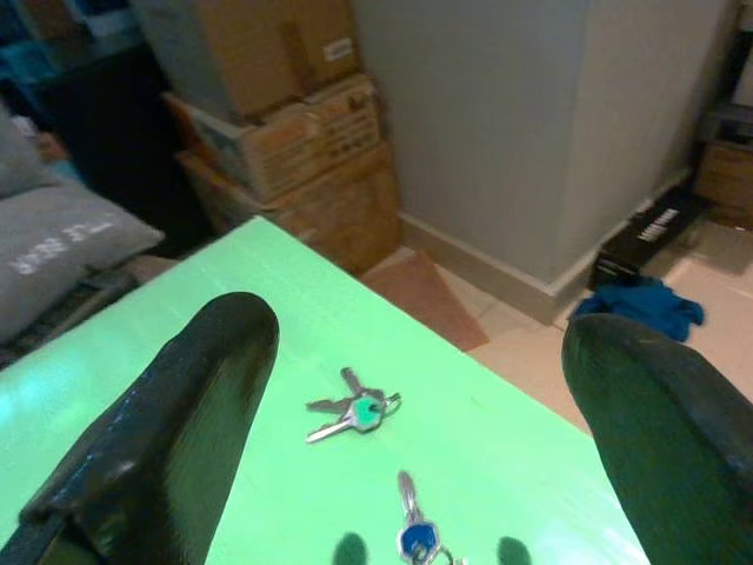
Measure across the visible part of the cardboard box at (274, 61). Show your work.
Real size ≈ 39.2 cm
Edge pixels: (160, 61), (358, 61)
Size in the image = 358 - 160 = 198 px
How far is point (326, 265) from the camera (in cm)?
42.8
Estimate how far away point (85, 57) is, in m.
0.962
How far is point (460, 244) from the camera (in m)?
1.048
